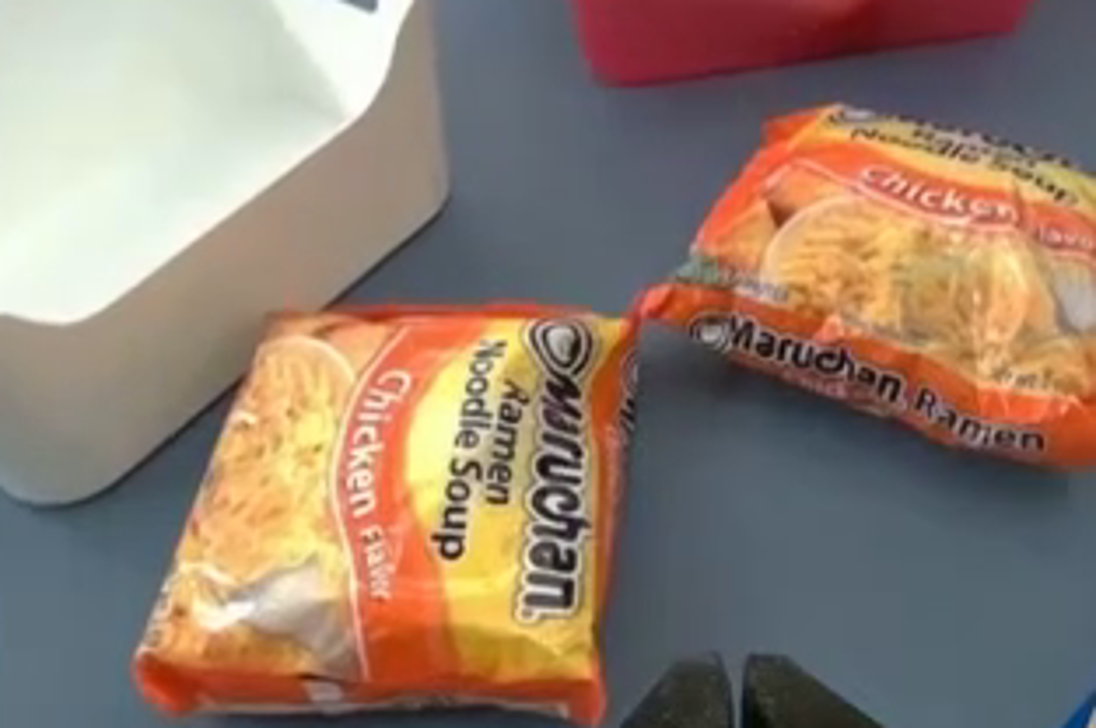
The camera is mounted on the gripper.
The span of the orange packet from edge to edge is 10.6 cm.
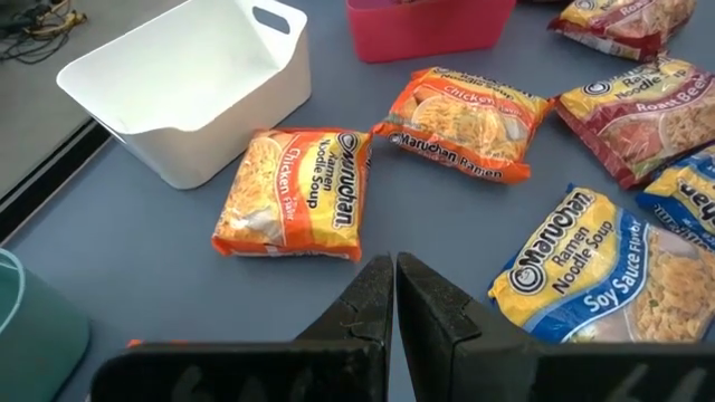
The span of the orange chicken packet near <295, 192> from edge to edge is 10.6 cm.
